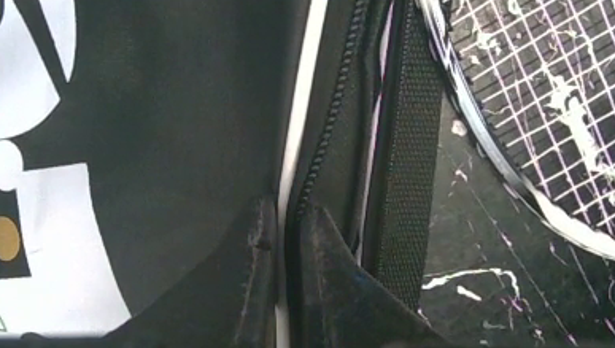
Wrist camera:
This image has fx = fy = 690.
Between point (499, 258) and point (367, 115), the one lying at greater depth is point (499, 258).
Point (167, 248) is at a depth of 23.7 centimetres.
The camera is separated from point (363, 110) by 20.4 centimetres.
